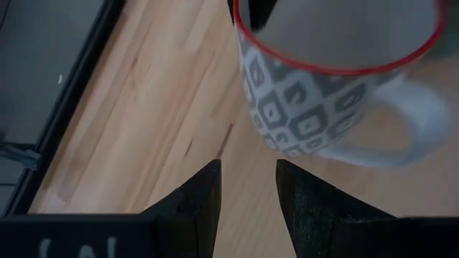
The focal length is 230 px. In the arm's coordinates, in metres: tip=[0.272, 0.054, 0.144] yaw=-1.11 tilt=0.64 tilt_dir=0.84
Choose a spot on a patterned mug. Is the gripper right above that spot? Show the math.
Patterned mug: pixel (315, 93)
Where the gripper would land: (278, 181)
Error right in the picture ≈ 0.029 m
Error up in the picture ≈ 0.027 m
Picture right, in the arm's axes = (cos(yaw), sin(yaw)) = (cos(-1.11), sin(-1.11)) = (0.445, -0.896)
Picture up, in the arm's axes = (-sin(yaw), cos(yaw)) = (0.896, 0.445)
Move = error right · picture right + error up · picture up = 0.029 · (0.445, -0.896) + 0.027 · (0.896, 0.445) = (0.037, -0.014) m
Target = tip + move = (0.272, 0.054) + (0.037, -0.014) = (0.309, 0.040) m
Length of the move = √(0.037² + (-0.014)²) = 0.040 m
Lined up (within 0.02 m)? 0.040 ≥ 0.02, so no
